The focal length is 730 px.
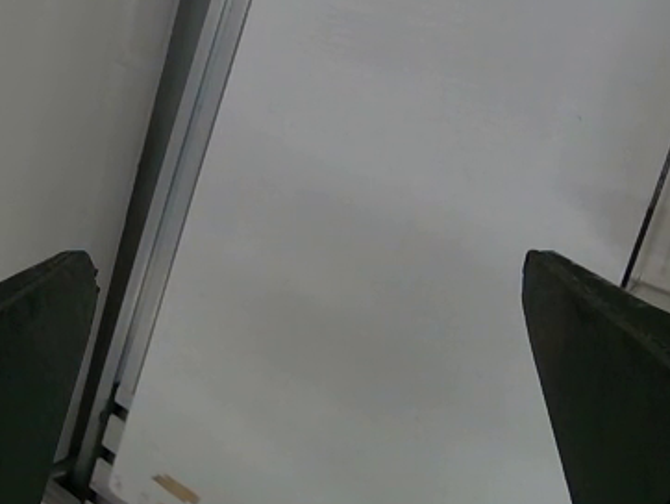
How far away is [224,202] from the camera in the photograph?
1.265ft

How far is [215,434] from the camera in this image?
39.5 centimetres

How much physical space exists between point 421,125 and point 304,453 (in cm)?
17.1

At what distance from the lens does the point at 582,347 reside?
0.11 meters

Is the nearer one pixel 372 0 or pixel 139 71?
pixel 372 0

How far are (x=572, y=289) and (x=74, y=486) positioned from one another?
1.391ft

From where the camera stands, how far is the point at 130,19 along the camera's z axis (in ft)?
1.39

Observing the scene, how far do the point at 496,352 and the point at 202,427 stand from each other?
17.0 cm

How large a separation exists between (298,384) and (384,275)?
0.239ft

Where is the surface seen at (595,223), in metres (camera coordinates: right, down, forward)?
(0.107, -0.012, 0.299)

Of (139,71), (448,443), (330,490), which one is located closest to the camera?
(448,443)

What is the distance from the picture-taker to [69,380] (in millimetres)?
137

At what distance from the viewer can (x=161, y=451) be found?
414 millimetres

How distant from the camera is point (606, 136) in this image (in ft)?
0.97

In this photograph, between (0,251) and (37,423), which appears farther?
(0,251)

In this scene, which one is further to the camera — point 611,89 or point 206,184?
point 206,184

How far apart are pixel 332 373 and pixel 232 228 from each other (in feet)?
0.30

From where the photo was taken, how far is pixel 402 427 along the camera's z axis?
13.55 inches

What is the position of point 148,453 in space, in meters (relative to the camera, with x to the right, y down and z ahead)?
(-0.105, 0.112, 0.419)

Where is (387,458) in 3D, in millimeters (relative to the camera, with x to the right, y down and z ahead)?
(25, 96, 349)

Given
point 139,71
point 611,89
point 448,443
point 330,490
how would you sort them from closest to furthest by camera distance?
point 611,89 < point 448,443 < point 330,490 < point 139,71

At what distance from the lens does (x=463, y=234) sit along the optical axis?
32.5 cm

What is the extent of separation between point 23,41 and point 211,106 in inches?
4.05
